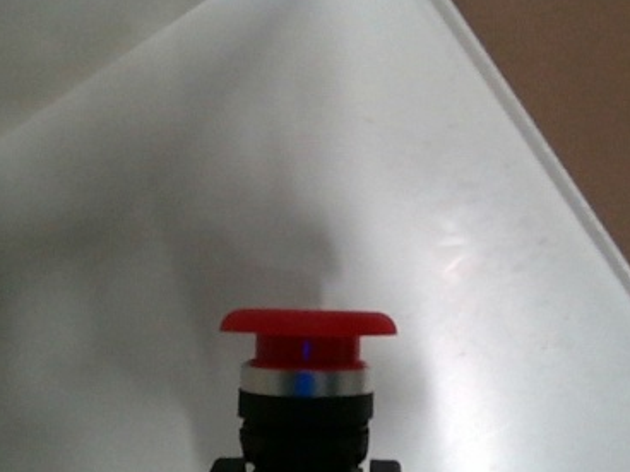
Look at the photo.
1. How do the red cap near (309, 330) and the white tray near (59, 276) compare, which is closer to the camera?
the red cap
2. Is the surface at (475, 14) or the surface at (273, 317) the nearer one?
the surface at (273, 317)
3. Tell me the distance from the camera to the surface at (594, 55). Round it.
8 in
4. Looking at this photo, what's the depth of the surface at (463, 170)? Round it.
8 in
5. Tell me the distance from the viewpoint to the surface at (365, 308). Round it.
8 in
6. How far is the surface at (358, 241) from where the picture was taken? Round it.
8 in
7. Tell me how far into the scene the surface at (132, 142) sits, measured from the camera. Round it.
8 in
